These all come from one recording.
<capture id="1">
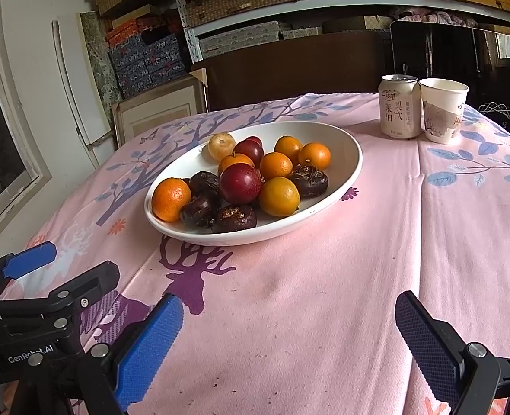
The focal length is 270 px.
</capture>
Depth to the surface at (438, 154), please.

27.8 cm

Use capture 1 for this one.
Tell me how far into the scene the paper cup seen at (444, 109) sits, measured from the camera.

26.7 cm

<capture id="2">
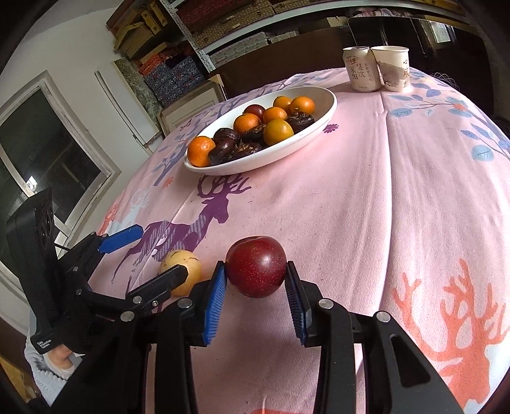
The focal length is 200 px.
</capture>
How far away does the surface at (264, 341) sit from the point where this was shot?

11.1 cm

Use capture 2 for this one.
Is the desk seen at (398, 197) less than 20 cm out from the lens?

Yep

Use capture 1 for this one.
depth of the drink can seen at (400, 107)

30.9 cm

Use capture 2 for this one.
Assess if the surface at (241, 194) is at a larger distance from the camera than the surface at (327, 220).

Yep

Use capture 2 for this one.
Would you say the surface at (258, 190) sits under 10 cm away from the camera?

Nope

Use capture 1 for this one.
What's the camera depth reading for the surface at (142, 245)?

28.9 cm

